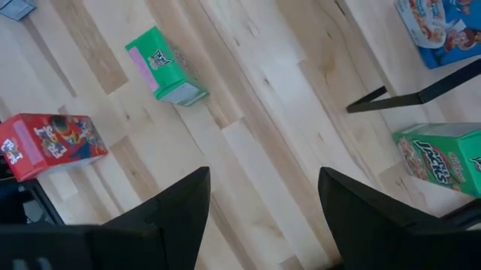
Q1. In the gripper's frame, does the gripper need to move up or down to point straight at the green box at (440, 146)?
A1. down

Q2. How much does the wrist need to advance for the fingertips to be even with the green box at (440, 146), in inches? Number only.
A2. 6.6

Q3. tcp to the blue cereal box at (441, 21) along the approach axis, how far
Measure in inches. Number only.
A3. 4.5

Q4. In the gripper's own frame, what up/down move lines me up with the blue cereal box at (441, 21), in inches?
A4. up by 2.9

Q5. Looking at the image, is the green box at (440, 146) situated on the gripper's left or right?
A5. right

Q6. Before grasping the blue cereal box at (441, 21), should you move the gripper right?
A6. Yes.

